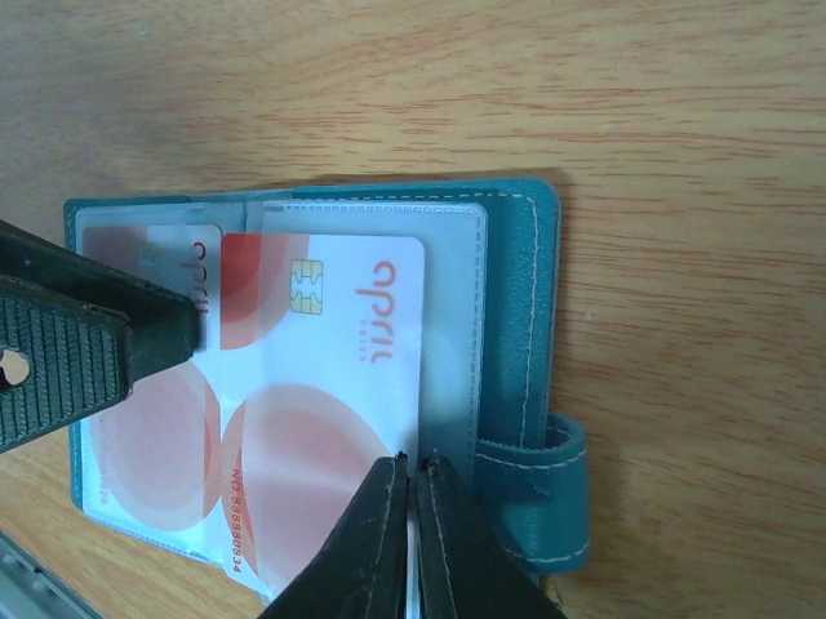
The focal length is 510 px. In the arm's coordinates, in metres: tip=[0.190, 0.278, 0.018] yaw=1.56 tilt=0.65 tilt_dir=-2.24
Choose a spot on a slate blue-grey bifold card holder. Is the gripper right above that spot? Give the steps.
Slate blue-grey bifold card holder: pixel (529, 477)
Where the gripper would land: (412, 485)
Offset right in the image: about 0.022 m
Offset up in the image: about 0.005 m
Image right, in the arm's axes = (cos(yaw), sin(yaw)) = (cos(1.56), sin(1.56)) = (0.011, 1.000)
Image up, in the arm's axes = (-sin(yaw), cos(yaw)) = (-1.000, 0.011)
Move = offset right * image right + offset up * image up = 0.022 * (0.011, 1.000) + 0.005 * (-1.000, 0.011) = (-0.005, 0.022) m
Goal = tip + move = (0.190, 0.278) + (-0.005, 0.022) = (0.185, 0.300) m
Distance to move = sqrt((-0.005)^2 + 0.022^2) = 0.023 m
Lined up (within 0.02 m)? 0.023 >= 0.02, so no
